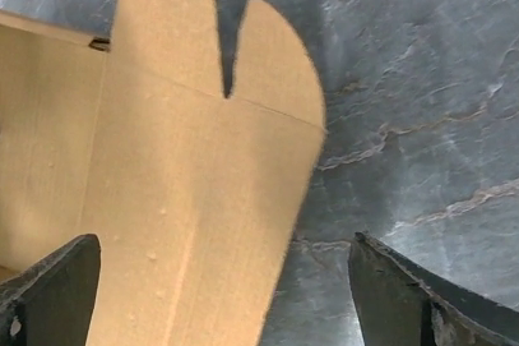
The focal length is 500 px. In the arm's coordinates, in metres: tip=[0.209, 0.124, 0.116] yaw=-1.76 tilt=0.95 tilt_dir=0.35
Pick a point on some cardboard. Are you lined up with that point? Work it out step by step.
Cardboard: at (123, 147)
Where the gripper would land if lowered straight down: (355, 204)
Offset right in the picture ≈ -0.103 m
Offset up in the picture ≈ 0.028 m
Picture right, in the arm's axes = (cos(yaw), sin(yaw)) = (cos(-1.76), sin(-1.76)) = (-0.188, -0.982)
Picture up, in the arm's axes = (-sin(yaw), cos(yaw)) = (0.982, -0.188)
Move = offset right × picture right + offset up × picture up = -0.103 × (-0.188, -0.982) + 0.028 × (0.982, -0.188) = (0.047, 0.096) m
Goal = tip + move = (0.209, 0.124) + (0.047, 0.096) = (0.256, 0.220) m
Distance to move = √(0.047² + 0.096²) = 0.107 m
Lined up (within 0.02 m)? 0.107 ≥ 0.02, so no
